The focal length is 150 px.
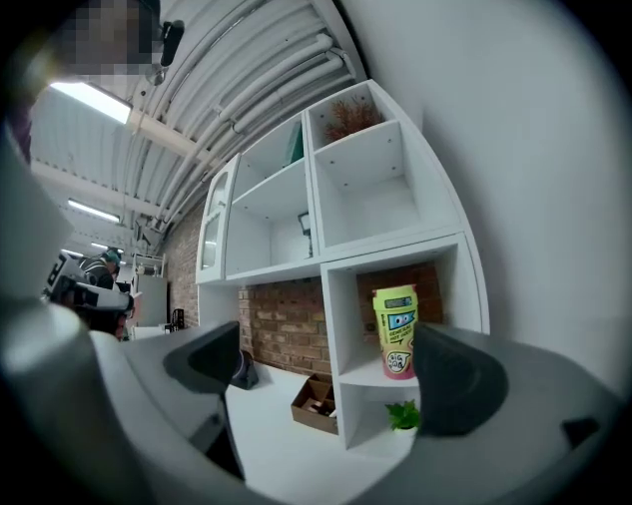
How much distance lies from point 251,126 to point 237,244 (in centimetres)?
118.6

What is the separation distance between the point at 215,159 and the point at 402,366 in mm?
2059

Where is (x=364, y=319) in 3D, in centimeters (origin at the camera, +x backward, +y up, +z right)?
(-54.9, -26.6, 19.2)

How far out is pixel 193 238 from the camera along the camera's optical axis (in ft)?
5.347

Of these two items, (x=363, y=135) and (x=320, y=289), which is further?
(x=320, y=289)

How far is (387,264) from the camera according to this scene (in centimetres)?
35.3

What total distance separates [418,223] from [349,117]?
437 millimetres

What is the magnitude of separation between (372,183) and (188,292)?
2.107m

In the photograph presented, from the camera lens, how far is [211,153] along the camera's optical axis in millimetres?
1170

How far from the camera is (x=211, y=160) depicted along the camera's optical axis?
124.4 centimetres

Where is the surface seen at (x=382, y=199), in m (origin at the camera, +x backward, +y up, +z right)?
(-0.524, 0.202, 0.253)

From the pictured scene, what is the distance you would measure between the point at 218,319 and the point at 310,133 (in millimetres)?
954

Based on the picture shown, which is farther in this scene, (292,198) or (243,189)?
(243,189)

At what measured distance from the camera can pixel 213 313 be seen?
67.2 cm

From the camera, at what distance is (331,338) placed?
28.5 cm

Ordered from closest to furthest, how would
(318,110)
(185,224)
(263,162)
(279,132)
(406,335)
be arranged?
(406,335)
(318,110)
(279,132)
(263,162)
(185,224)

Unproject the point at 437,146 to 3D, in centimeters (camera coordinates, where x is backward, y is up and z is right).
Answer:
(-45.5, 45.5, 52.1)

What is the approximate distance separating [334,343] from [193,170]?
7.360 ft

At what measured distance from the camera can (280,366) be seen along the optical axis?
0.700 m

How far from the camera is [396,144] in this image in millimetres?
361

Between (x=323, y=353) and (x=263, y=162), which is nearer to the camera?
(x=323, y=353)

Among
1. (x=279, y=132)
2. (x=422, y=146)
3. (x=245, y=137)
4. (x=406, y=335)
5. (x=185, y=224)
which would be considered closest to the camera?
(x=406, y=335)

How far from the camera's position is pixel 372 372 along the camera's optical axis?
0.865 feet
